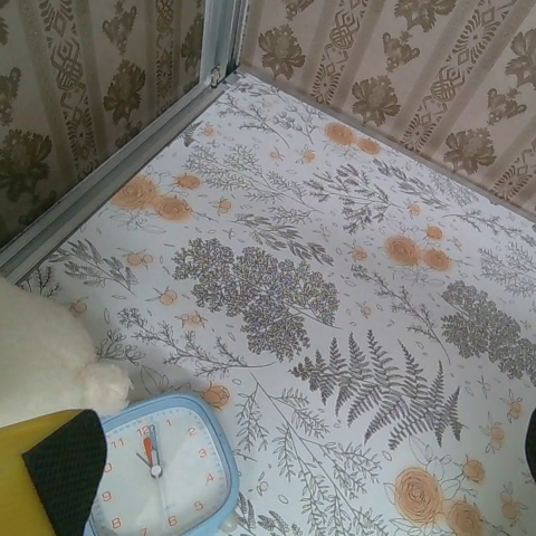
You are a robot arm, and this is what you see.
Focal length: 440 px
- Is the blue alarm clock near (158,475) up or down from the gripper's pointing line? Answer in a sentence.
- In the end effector's frame, pointing straight at the blue alarm clock near (158,475) requires the gripper to move down.
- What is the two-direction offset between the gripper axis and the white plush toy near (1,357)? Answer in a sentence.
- The in-plane displacement from the gripper axis to the white plush toy near (1,357) amounts to 15.5 cm left and 6.2 cm down.
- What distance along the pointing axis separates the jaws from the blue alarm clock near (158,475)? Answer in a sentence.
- Along the gripper's pointing direction, the blue alarm clock near (158,475) lies ahead of the fingertips by 11.3 cm.
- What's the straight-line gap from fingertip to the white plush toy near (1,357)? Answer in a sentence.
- From the end effector fingertips to the white plush toy near (1,357) it is 19.7 cm.
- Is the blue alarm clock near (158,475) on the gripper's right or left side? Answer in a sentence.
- The blue alarm clock near (158,475) lies to the gripper's left.
